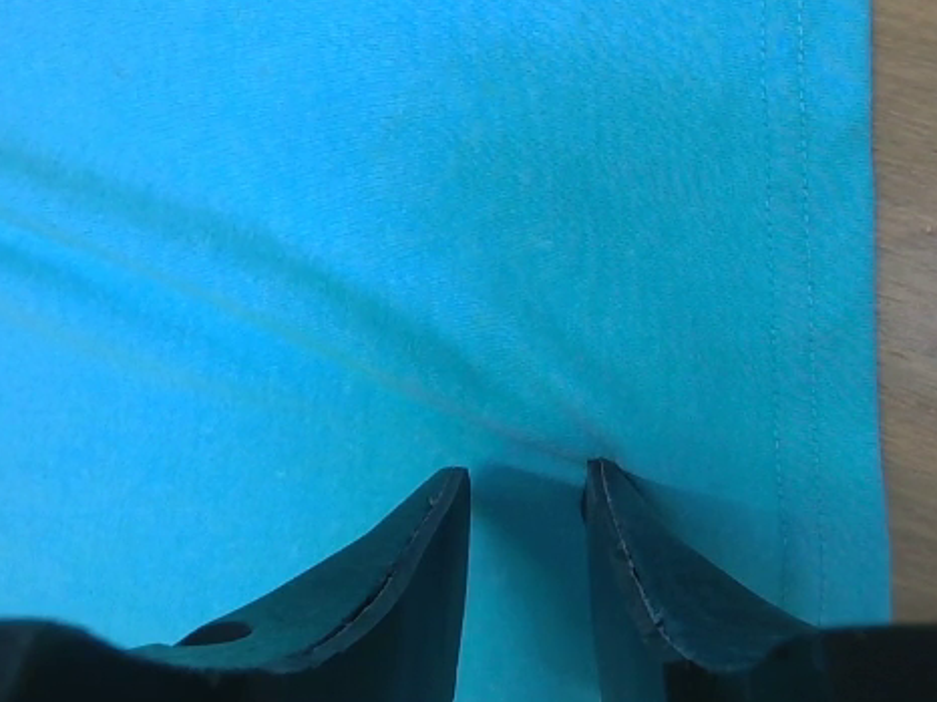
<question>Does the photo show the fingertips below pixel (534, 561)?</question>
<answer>No.</answer>
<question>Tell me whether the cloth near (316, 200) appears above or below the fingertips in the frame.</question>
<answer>Above.</answer>
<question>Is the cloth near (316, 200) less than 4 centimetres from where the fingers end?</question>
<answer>No.</answer>
